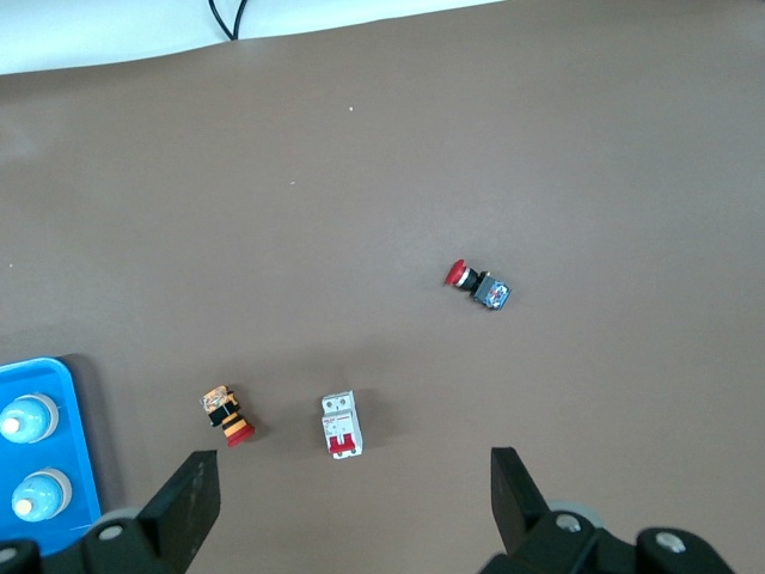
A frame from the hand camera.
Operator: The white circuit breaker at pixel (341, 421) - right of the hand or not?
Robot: No.
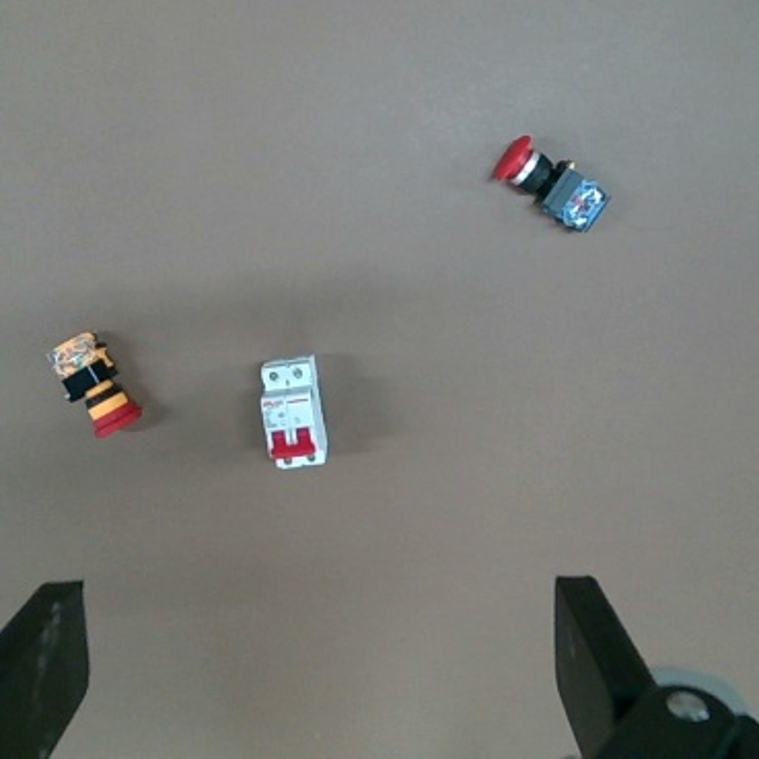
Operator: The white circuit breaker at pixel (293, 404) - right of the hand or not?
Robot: No.
